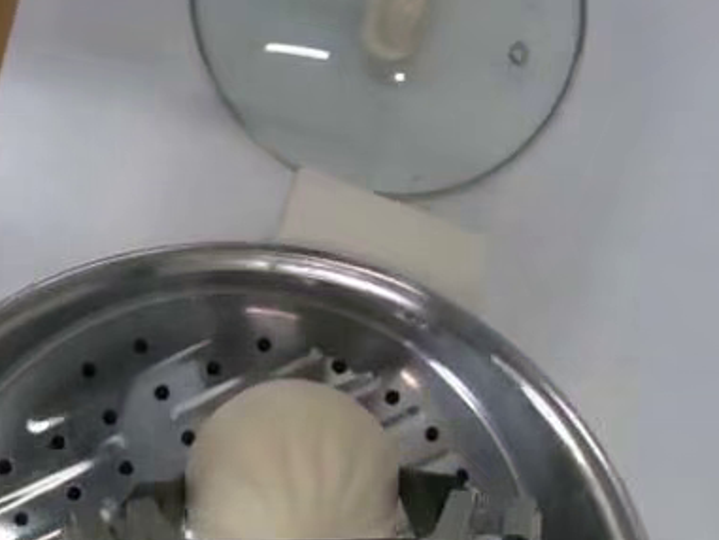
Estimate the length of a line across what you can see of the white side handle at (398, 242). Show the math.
Real size ≈ 7.6 cm
Edges: (287, 202), (484, 273)
Size in the image = √((484 - 287)² + (273 - 202)²) = 209 px
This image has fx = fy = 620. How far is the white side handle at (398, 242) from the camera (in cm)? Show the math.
Distance = focal length × real size / size in the image = 620 × 7.6 / 209 = 22.5 cm
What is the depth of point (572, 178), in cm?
45.0
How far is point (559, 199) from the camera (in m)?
0.45
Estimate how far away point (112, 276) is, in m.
0.21
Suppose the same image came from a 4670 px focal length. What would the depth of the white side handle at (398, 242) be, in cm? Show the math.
Distance = focal length × real size / size in the image = 4670 × 7.6 / 209 = 169.8 cm
